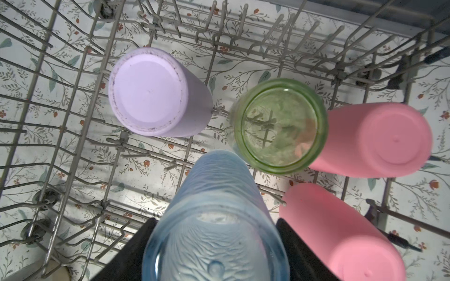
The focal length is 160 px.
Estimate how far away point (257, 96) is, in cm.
10.4
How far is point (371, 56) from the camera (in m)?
0.285
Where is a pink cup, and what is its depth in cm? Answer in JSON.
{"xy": [378, 143], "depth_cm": 13.0}
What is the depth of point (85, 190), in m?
0.288
